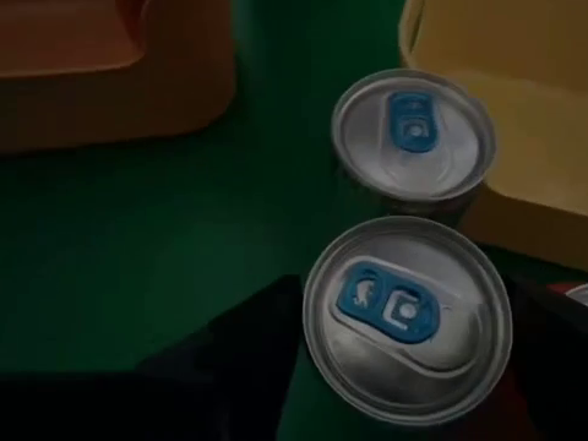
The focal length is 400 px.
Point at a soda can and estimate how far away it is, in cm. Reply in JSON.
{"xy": [412, 126], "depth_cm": 12.8}
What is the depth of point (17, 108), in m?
0.211
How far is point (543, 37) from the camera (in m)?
0.286
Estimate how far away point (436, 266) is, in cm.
10.7
